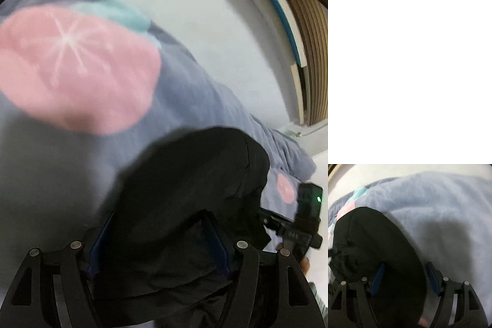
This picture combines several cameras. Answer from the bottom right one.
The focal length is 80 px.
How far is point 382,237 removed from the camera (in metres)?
0.131

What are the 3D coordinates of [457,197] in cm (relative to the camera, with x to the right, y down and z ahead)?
(13.2, -12.9, 15.0)

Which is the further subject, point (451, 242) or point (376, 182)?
point (376, 182)

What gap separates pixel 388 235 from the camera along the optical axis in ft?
0.445

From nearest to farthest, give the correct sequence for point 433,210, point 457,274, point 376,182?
point 457,274 → point 433,210 → point 376,182

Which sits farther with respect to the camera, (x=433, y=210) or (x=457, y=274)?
(x=433, y=210)

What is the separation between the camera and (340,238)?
4.86 inches

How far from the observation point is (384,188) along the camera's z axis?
23.2 cm

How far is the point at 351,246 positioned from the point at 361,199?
0.274 meters

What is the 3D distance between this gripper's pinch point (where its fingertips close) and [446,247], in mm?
90

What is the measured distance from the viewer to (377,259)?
0.125 meters

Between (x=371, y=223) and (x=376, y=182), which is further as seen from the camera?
(x=376, y=182)

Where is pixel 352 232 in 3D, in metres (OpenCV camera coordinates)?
(-0.119, -0.028, 0.128)

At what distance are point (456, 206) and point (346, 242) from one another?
27.2 centimetres

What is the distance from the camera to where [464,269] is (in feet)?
0.399

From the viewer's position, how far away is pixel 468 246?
0.422 ft

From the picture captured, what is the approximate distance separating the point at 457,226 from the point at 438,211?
56mm

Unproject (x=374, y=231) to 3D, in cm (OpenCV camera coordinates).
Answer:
(-6.5, -2.7, 13.1)

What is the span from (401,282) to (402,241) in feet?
0.244

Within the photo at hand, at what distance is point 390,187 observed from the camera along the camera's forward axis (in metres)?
0.217

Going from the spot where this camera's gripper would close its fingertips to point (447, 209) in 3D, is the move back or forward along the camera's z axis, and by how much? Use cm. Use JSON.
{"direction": "forward", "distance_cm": 3.1}

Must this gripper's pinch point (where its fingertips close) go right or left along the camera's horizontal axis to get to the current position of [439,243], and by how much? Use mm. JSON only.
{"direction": "right", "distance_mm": 71}

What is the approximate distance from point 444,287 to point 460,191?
0.243 meters

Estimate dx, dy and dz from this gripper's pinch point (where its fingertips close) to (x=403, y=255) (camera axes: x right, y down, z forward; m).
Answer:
(-0.002, -0.018, -0.001)

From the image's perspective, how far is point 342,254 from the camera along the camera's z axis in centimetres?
13.0

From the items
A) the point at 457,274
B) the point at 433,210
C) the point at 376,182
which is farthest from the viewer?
the point at 376,182

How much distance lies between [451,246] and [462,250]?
0.026 metres
